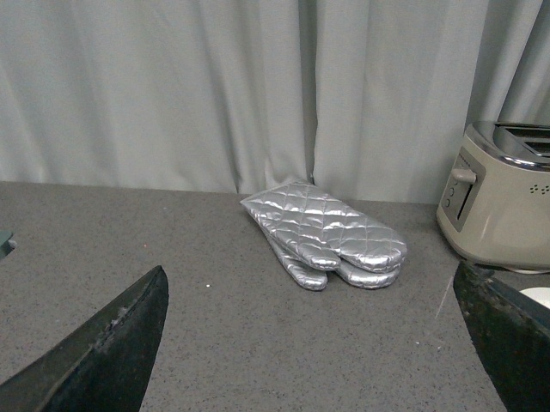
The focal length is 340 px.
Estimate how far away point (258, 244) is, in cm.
57.2
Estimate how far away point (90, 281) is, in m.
0.489
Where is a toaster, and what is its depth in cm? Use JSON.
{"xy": [493, 208], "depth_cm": 47.9}
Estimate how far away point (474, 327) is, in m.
0.089
